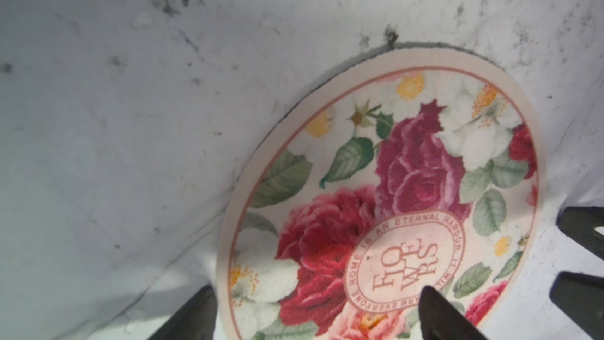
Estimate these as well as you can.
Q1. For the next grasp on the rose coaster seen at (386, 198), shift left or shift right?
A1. right

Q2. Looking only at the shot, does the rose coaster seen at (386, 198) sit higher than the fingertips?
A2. yes

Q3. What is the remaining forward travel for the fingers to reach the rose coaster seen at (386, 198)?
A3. roughly 2.6 centimetres

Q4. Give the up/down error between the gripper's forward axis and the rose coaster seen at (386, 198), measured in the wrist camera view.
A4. up 2.8 centimetres

